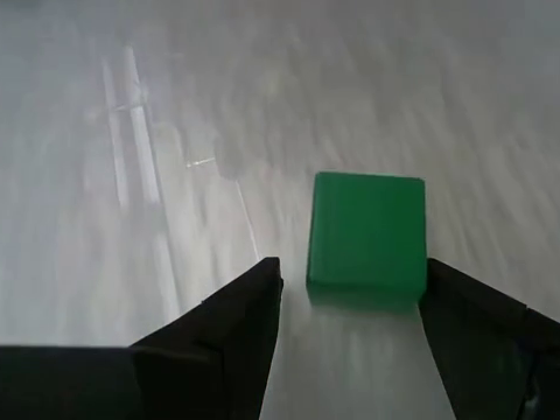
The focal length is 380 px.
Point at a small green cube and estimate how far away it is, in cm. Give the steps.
Position in the image: (366, 240)
Edge pixels: (310, 235), (424, 243)
Size in the image = sqrt((424 - 310)^2 + (243 - 235)^2) = 114 px
Real size: about 2.9 cm
Depth = focal length * real size / size in the image = 380 * 2.9 / 114 = 9.7 cm
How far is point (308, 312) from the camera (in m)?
0.124
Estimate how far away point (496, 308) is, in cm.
7.3
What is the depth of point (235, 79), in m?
0.158
